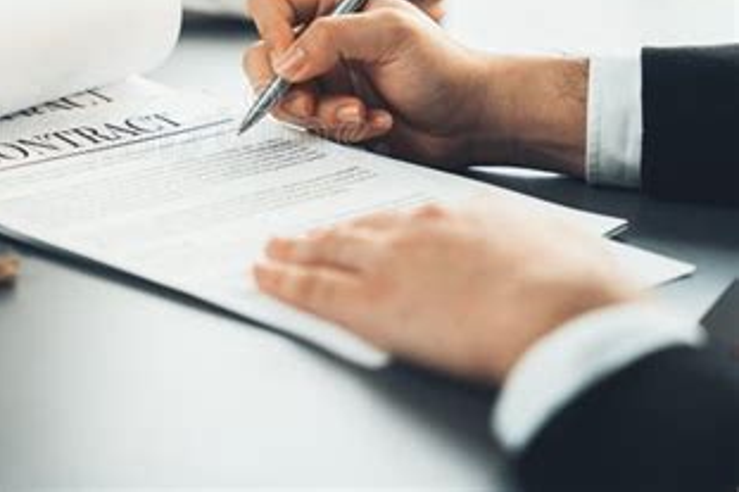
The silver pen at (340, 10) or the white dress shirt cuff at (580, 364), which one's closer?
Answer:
The white dress shirt cuff is in front.
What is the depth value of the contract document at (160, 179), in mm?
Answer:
About 881 mm.
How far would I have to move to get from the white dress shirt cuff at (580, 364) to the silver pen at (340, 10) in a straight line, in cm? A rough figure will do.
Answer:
About 32 cm apart.
